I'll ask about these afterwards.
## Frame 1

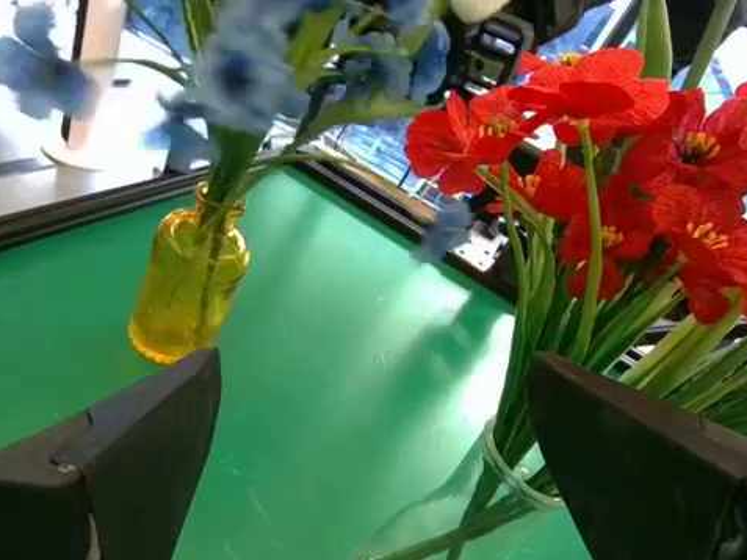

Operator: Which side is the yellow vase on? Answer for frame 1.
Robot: Left.
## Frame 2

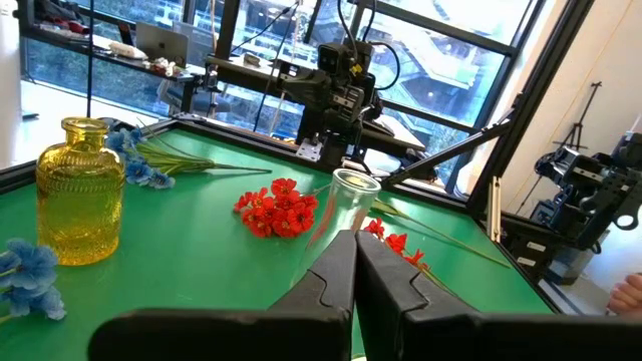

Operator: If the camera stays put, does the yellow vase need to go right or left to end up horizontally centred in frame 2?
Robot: Right.
